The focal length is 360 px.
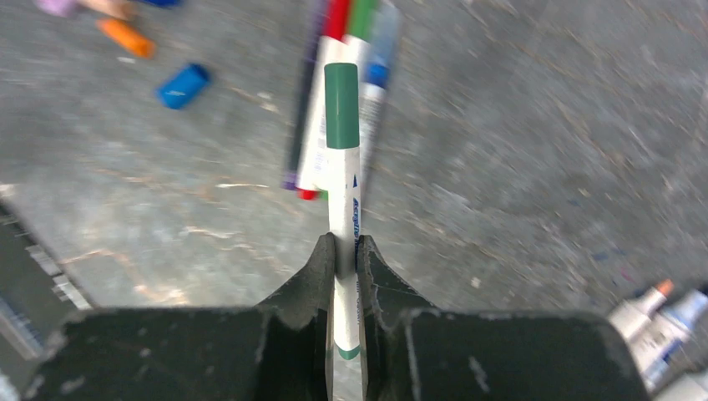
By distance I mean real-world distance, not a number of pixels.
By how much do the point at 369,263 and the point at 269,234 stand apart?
0.452ft

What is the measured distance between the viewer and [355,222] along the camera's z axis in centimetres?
14.1

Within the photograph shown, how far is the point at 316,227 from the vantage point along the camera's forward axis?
0.736 feet

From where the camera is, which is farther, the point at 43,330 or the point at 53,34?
the point at 43,330

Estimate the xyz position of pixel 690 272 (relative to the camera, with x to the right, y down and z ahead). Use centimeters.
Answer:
(17.1, 3.6, 18.1)

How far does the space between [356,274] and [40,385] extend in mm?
74

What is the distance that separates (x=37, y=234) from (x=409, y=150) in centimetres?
29.2

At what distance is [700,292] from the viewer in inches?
7.11

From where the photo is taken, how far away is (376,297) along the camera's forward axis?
3.25 inches

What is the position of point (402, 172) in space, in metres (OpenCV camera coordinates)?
(0.029, -0.017, 0.208)

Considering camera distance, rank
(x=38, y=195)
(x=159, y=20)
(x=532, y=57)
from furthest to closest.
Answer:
(x=38, y=195) > (x=159, y=20) > (x=532, y=57)

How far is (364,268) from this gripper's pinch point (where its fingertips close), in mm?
46

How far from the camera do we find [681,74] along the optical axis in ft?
0.566

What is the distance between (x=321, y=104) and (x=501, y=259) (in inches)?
5.25

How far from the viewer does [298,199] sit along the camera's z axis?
0.737 feet

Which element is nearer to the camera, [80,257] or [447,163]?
[447,163]

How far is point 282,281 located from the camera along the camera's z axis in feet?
0.769

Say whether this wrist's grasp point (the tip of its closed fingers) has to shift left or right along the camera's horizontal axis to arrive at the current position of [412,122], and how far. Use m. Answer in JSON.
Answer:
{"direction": "right", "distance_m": 0.035}

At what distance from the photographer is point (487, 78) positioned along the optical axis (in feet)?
0.630

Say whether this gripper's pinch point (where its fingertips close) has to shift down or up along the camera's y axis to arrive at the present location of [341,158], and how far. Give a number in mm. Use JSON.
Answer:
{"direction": "up", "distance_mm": 33}

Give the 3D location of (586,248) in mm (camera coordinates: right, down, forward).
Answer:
(125, 25, 191)

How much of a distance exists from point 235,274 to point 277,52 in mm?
145

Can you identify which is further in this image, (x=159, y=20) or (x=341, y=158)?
(x=159, y=20)

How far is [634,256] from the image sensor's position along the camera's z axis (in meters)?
0.186

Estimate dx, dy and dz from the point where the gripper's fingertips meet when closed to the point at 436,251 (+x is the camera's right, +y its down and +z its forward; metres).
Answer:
(0.050, 0.012, 0.060)

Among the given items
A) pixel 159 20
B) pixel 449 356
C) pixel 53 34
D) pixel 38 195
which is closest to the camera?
pixel 449 356

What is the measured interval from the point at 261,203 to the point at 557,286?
0.180 meters
